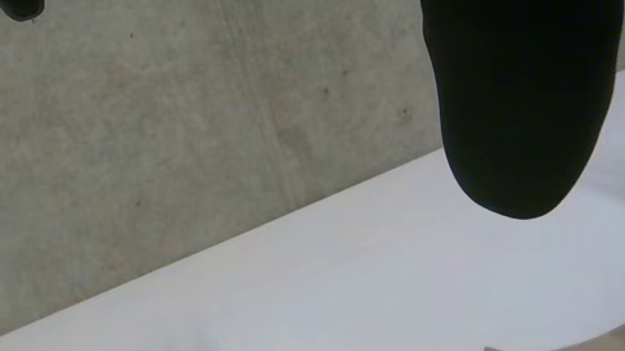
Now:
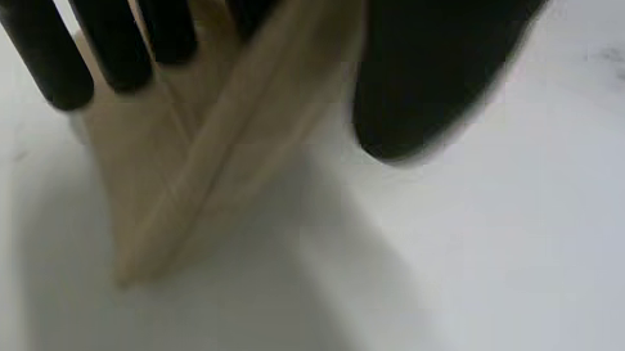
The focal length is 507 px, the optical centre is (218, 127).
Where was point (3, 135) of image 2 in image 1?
out of view
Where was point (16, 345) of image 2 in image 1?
out of view
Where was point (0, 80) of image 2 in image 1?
out of view
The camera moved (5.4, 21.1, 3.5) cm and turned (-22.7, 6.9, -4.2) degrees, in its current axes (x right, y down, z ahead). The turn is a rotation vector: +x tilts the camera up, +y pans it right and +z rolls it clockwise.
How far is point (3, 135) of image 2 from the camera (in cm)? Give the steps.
Match in image 1: out of view, so can't triangulate
Estimated depth ≈ 22.9 cm
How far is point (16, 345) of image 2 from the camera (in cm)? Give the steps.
Match in image 1: out of view, so can't triangulate
Estimated depth ≈ 14.7 cm
